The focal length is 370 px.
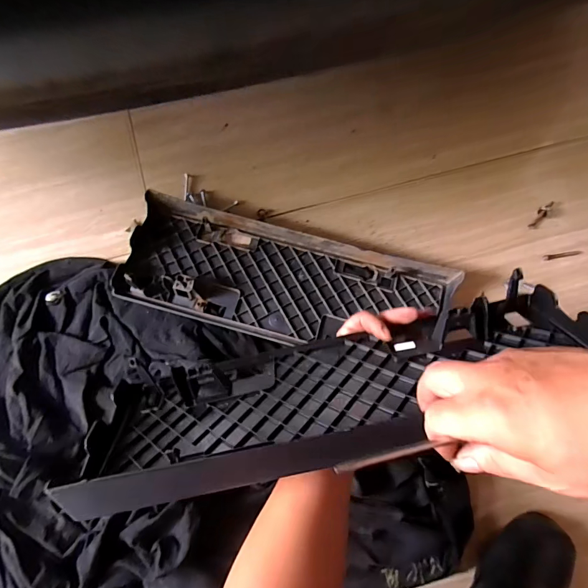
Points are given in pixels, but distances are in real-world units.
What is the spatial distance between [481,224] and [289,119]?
0.35 meters

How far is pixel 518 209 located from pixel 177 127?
56.6 cm

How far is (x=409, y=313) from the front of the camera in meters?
0.39

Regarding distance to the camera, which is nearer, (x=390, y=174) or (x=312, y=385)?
(x=312, y=385)

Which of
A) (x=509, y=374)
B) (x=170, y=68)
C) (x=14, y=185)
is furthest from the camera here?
(x=14, y=185)

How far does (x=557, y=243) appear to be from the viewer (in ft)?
1.83

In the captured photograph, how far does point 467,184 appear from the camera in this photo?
0.58 meters

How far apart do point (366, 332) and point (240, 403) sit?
152 millimetres

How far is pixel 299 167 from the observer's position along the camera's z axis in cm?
58.6

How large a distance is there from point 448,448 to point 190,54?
12.21 inches

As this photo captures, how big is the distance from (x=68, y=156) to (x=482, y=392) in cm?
64.5

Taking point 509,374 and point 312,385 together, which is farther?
point 312,385

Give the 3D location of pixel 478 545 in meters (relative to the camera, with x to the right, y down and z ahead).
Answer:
(0.246, 0.336, 0.491)

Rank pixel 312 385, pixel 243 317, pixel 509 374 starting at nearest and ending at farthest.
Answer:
pixel 509 374 → pixel 312 385 → pixel 243 317

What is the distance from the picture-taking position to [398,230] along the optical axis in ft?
1.85

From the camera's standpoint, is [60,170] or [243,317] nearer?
[243,317]

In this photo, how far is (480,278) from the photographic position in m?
0.57

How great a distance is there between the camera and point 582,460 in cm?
16.9

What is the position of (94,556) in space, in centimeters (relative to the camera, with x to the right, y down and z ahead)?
(-22.6, 29.8, 41.9)

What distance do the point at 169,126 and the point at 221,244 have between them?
23.6 cm

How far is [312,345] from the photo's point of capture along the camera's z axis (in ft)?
1.34

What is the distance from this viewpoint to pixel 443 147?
588 millimetres

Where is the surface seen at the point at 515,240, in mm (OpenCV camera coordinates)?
(339, -82, 565)
